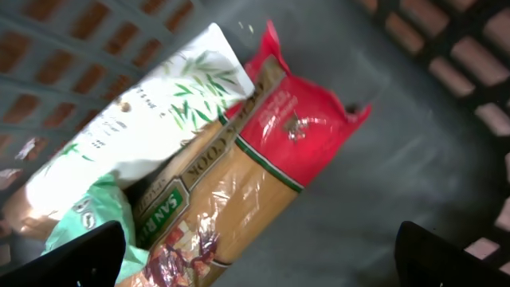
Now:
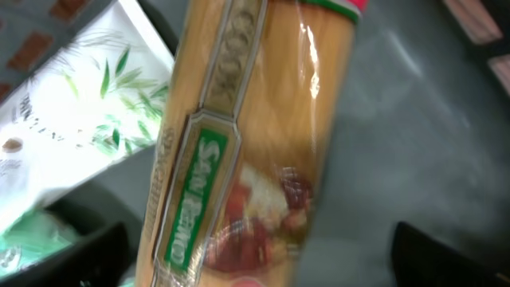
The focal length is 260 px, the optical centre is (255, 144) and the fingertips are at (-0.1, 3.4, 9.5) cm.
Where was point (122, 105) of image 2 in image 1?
[194, 81]
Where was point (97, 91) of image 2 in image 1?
[181, 72]
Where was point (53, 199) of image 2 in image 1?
[132, 176]
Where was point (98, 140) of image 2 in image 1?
[174, 108]
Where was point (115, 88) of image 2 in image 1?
[193, 74]
